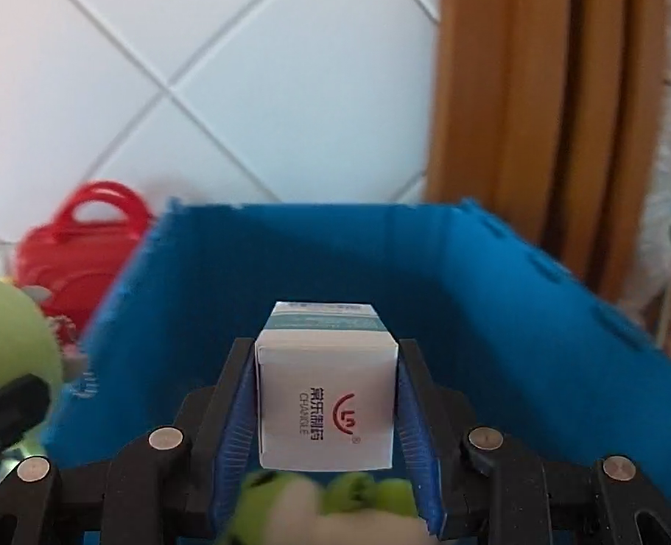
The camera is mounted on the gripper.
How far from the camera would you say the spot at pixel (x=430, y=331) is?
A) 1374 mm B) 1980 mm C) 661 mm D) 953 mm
C) 661 mm
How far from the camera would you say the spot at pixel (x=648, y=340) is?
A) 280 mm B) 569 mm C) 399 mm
A) 280 mm
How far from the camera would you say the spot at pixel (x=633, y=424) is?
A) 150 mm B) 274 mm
B) 274 mm
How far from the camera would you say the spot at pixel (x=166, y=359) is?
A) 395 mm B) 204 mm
A) 395 mm
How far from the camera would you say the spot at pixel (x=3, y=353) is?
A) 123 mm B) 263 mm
A) 123 mm
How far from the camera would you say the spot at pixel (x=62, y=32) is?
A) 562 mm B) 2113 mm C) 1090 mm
A) 562 mm
